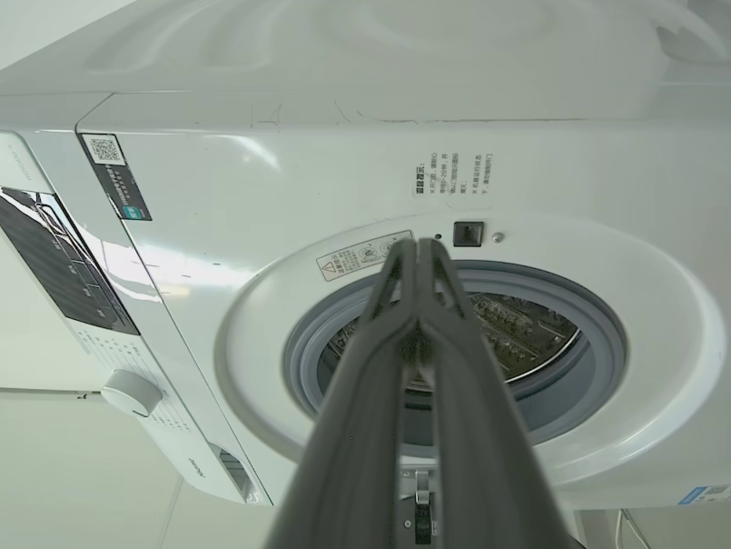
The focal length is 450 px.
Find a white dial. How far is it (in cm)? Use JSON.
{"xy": [130, 392], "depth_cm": 43.4}
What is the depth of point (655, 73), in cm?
31.3
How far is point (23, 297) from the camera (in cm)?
106.5
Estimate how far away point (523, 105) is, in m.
0.273
